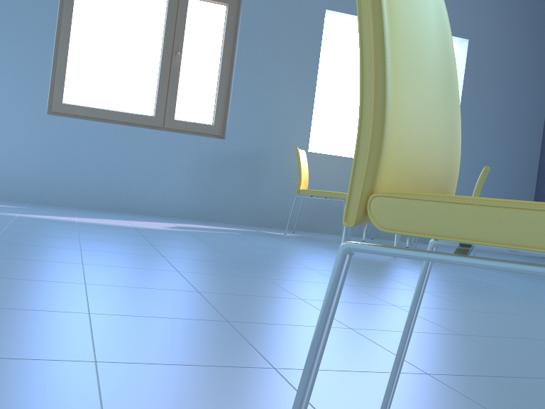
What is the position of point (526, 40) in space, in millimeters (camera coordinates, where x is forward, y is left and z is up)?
(6243, -2488, 1609)

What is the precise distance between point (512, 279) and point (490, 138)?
2806 millimetres

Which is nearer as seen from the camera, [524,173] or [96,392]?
[96,392]

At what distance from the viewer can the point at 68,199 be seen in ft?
16.4

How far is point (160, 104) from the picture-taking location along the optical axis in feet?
17.2

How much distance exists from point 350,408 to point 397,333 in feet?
2.33

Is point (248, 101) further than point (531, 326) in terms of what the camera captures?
Yes

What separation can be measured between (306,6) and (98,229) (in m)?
3.01

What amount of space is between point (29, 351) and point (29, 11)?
431 centimetres

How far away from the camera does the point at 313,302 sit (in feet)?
6.82

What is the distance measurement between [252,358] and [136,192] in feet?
13.2

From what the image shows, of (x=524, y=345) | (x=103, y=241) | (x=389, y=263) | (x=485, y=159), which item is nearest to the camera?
(x=524, y=345)

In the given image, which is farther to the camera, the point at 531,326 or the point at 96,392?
the point at 531,326

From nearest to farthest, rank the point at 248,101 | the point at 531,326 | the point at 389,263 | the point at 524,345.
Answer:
1. the point at 524,345
2. the point at 531,326
3. the point at 389,263
4. the point at 248,101

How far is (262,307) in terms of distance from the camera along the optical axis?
1.88 meters

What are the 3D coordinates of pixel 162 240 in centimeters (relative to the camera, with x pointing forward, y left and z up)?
(341, 60, -20)

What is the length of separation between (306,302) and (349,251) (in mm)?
1436

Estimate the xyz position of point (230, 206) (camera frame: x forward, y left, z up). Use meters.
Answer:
(5.42, 0.36, -0.02)

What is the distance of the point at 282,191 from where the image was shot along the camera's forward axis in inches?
219

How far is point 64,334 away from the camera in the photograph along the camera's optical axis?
131 centimetres

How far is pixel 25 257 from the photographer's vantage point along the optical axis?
225 centimetres

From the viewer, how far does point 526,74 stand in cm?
627

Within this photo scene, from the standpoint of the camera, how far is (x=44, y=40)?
4864 millimetres
